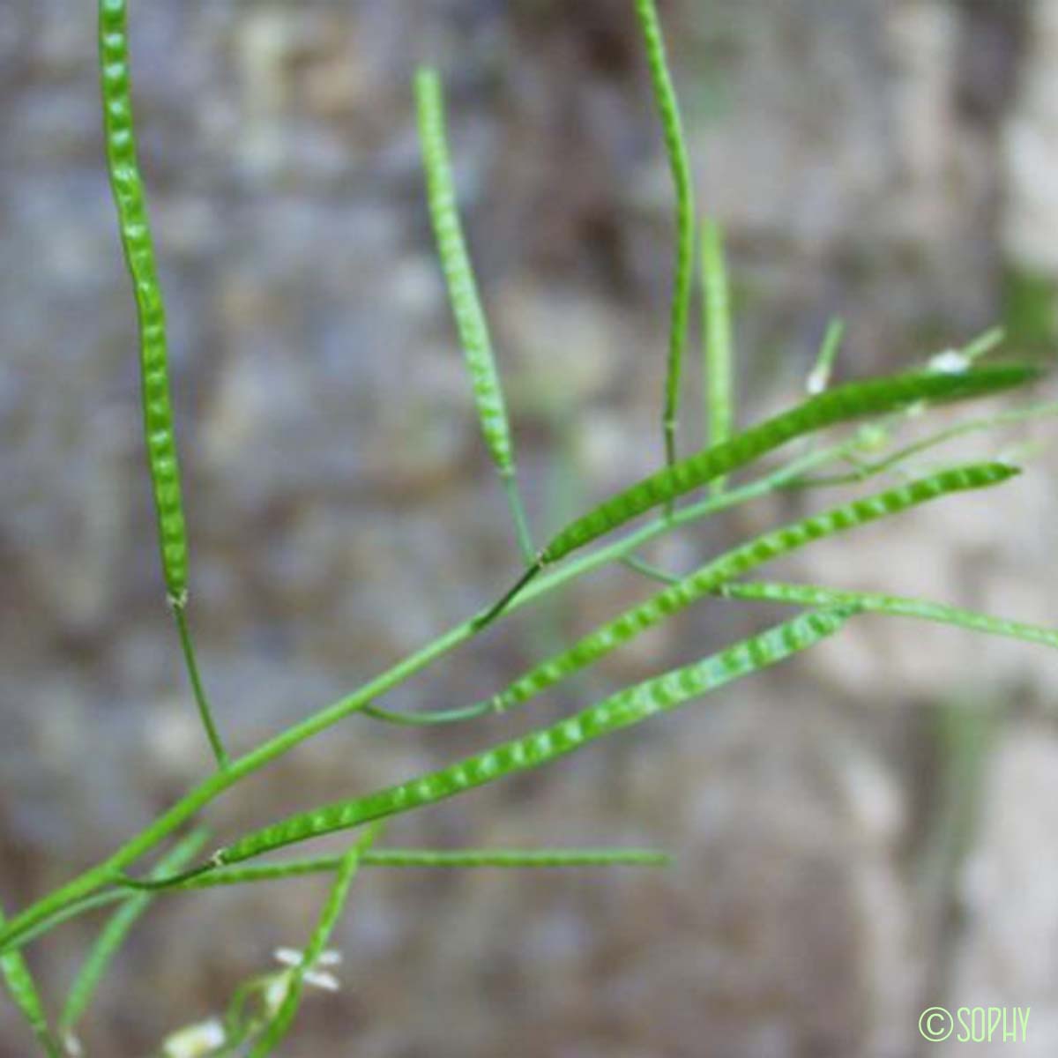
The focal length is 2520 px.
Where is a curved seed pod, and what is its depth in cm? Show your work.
Pixel: (551, 739)
Opposite edges: (218, 866), (853, 612)
Size in pixels = sqrt((853 - 218)^2 + (866 - 612)^2) = 684 px
Physical size: about 3.6 cm
Distance = focal length * physical size / size in pixels = 2520 * 3.6 / 684 = 13.3 cm
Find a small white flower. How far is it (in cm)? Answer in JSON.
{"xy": [308, 977], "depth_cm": 15.2}
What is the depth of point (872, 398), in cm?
12.3
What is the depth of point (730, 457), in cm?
12.8
